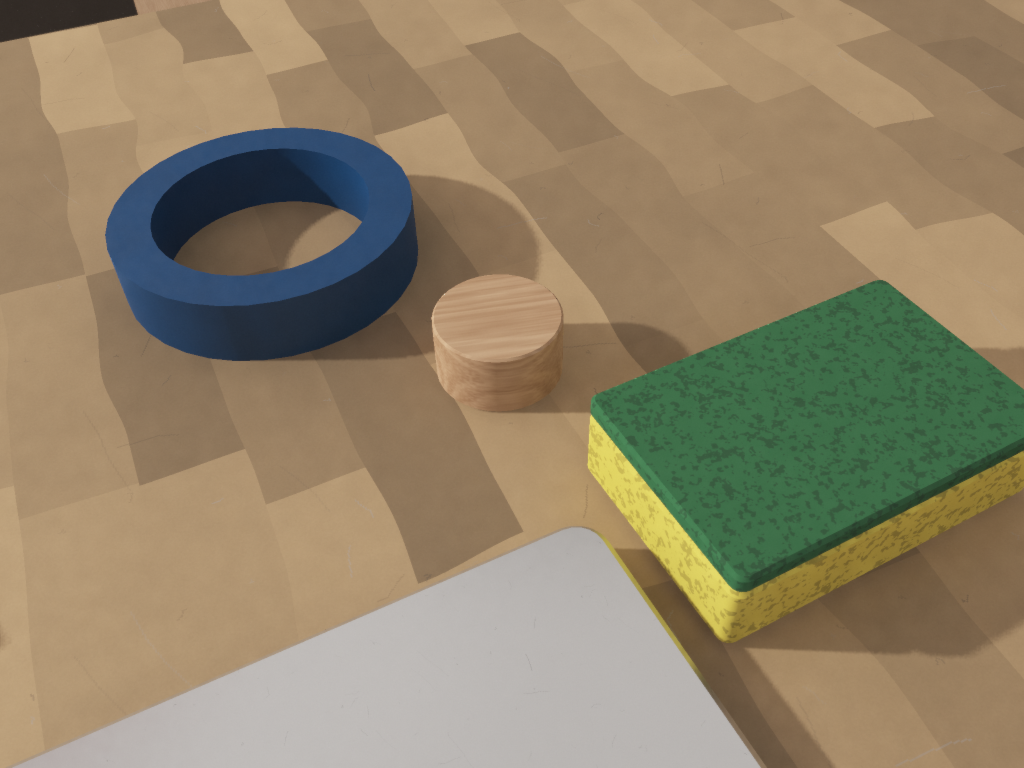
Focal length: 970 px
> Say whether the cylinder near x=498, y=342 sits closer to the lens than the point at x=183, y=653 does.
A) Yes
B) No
B
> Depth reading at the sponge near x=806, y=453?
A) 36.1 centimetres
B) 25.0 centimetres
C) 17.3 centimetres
B
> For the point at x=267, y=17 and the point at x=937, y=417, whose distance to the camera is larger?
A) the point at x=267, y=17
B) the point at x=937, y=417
A
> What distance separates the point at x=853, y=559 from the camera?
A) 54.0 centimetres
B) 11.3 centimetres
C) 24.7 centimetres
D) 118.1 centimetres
C
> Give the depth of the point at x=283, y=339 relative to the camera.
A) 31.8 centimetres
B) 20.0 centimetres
A
